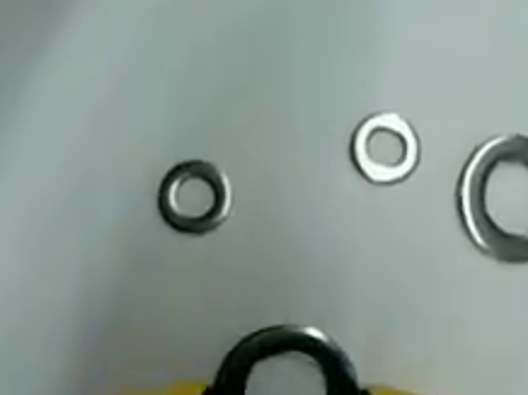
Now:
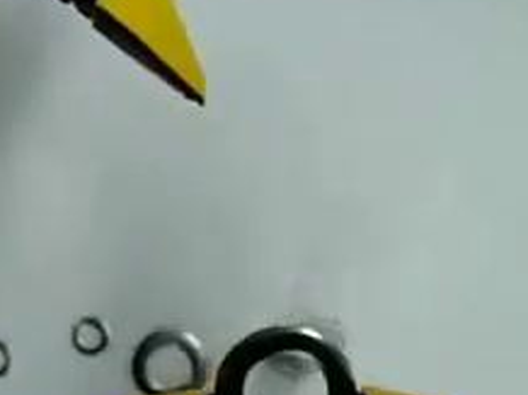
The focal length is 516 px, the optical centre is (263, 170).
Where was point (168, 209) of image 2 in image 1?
out of view
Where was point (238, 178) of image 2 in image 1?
out of view
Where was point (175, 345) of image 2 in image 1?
[522, 168]
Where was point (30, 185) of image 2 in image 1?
out of view
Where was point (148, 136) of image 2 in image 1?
out of view
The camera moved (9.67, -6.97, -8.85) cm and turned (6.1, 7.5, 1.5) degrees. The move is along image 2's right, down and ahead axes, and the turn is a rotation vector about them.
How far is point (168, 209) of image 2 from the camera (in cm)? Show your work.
Match in image 1: out of view, so can't triangulate
Estimated depth: about 25.1 cm
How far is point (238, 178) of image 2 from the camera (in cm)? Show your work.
Match in image 1: out of view, so can't triangulate
Estimated depth: about 26.0 cm
